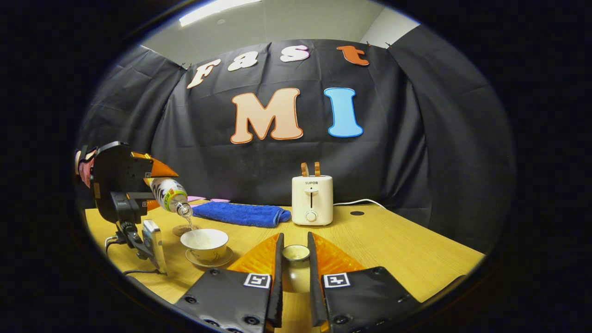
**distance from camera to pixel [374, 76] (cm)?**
Pixel [374, 76] sits about 64 centimetres away.

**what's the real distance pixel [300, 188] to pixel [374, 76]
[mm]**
It comes to 901 millimetres.

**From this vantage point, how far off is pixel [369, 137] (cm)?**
66 centimetres.

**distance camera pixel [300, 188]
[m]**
Maybe 0.44 metres.

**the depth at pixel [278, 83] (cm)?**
Roughly 74 centimetres from the viewpoint.

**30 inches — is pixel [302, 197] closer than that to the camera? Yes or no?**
Yes

